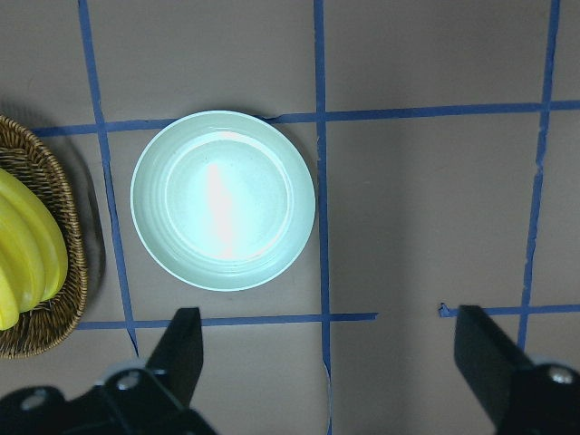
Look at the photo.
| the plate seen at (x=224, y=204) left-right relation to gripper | left |
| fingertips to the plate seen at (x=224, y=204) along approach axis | 31.4 cm |
